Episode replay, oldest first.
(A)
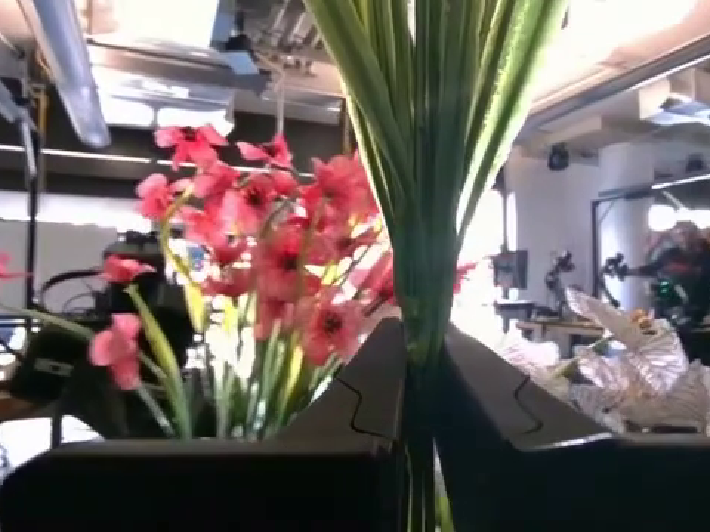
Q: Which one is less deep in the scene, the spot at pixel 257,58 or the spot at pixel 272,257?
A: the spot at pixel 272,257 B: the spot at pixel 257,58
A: A
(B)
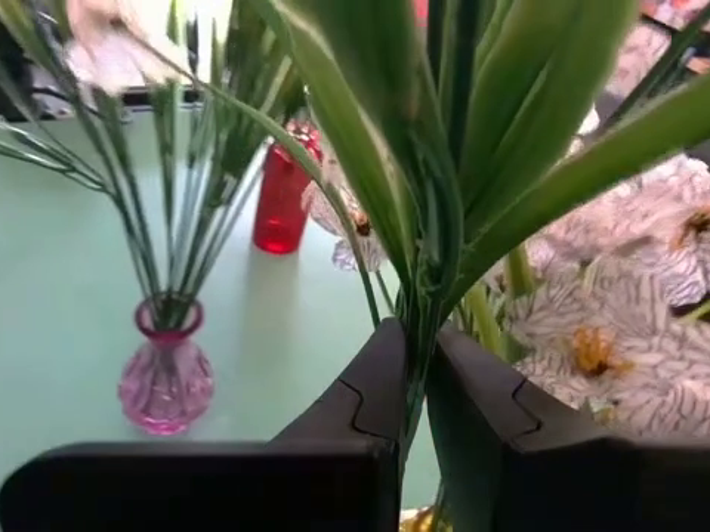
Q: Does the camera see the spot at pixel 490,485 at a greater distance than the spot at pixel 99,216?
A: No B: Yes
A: A
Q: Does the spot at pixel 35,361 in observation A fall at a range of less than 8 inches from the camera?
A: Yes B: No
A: B
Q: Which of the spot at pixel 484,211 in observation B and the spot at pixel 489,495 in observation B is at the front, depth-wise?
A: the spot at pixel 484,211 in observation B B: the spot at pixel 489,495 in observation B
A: B
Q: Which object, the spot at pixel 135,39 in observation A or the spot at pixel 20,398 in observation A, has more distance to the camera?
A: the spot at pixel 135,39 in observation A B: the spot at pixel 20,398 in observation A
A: A
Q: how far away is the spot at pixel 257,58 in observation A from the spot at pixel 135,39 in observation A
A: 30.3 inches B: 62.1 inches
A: A
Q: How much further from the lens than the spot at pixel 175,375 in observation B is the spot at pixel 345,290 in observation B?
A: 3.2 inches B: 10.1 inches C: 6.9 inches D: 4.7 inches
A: C
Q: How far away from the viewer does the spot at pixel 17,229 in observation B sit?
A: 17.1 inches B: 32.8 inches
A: A
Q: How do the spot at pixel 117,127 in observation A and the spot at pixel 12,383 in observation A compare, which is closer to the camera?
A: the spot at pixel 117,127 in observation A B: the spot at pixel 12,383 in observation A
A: B
